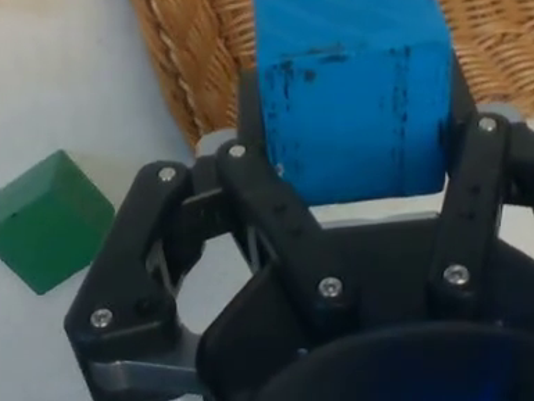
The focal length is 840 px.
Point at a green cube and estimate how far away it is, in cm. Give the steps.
Position in the image: (46, 221)
Edges: (4, 262), (92, 184)
Apparent size = √((92 − 4)² + (262 − 184)²) = 118 px
True size ≈ 6.5 cm
Distance = focal length × true size / apparent size = 840 × 6.5 / 118 = 46.3 cm
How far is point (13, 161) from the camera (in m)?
0.48
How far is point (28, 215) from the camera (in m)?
0.44
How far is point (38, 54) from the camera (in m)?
0.45
